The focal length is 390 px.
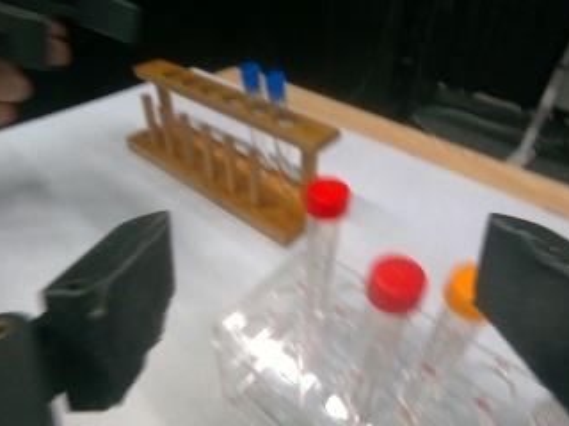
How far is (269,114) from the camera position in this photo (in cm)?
32.8

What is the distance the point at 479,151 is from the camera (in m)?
1.67

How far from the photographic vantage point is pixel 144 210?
362 mm

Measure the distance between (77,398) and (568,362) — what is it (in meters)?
0.09

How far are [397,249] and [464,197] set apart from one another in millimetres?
111

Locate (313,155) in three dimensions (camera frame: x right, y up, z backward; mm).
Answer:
(24, 47, -314)

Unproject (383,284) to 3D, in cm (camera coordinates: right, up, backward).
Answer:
(3.5, -2.6, -13.7)

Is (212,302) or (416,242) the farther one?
(416,242)

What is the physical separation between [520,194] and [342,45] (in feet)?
4.20

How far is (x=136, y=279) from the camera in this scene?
7.2cm

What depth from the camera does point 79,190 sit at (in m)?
0.38

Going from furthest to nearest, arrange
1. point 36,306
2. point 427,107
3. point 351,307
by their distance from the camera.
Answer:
point 427,107 > point 36,306 > point 351,307

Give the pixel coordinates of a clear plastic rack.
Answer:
(283, 354)

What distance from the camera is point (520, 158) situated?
1.54 m

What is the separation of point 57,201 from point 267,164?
8.36 inches

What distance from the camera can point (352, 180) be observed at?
0.41m

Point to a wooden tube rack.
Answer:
(221,160)

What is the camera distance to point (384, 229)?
0.35 metres

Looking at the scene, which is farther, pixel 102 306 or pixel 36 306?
pixel 36 306
